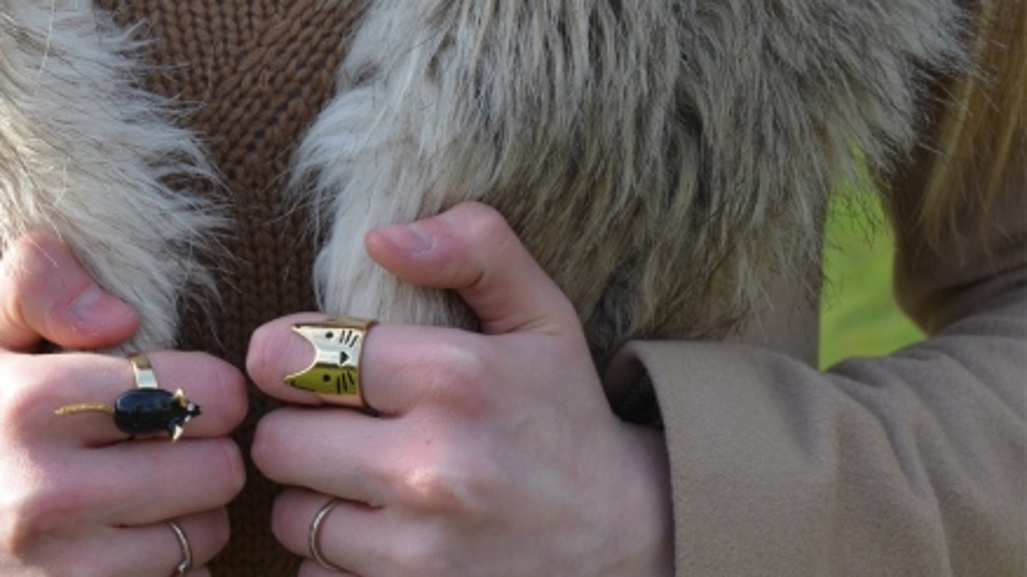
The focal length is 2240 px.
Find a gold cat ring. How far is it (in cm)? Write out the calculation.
Location: (334, 360)
Opposite edges: (331, 404), (336, 317)
Apparent span = √((336 − 331)² + (404 − 317)²) = 87 px
Actual span ≈ 1.9 cm
Depth = focal length × actual span / apparent span = 2240 × 1.9 / 87 = 48.9 cm
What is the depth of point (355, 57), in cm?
50.5
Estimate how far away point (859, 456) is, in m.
0.521
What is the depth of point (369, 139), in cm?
49.6
